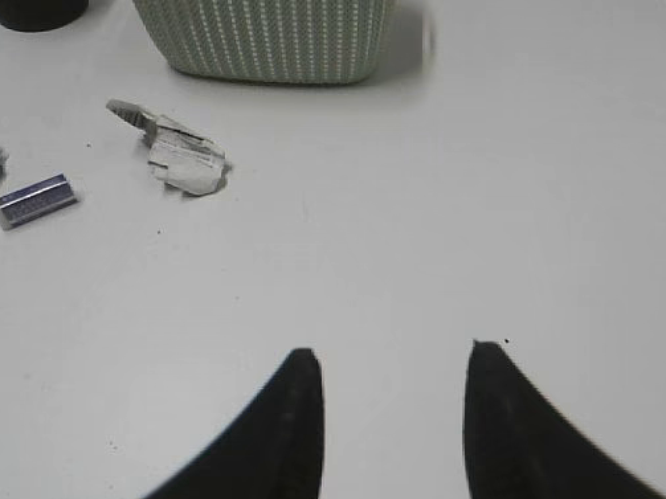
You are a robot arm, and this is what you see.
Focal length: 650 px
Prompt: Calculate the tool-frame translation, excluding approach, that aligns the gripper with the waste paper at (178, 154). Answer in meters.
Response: Left: 0.146 m / down: 0.046 m

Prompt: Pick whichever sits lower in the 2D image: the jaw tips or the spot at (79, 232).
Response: The jaw tips

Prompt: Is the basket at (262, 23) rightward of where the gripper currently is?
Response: No

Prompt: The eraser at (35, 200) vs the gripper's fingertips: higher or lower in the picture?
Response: Higher

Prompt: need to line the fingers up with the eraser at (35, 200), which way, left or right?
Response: Left

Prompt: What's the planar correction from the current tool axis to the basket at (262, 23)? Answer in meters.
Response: Left: 0.087 m / up: 0.036 m

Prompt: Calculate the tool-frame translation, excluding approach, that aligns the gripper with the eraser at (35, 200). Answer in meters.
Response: Left: 0.224 m / down: 0.063 m

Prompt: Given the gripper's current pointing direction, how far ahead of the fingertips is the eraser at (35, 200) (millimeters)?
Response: ~300 mm

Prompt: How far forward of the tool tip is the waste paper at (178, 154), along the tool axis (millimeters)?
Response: ~348 mm

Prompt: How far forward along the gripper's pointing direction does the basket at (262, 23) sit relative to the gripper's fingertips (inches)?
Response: ~15.4 in

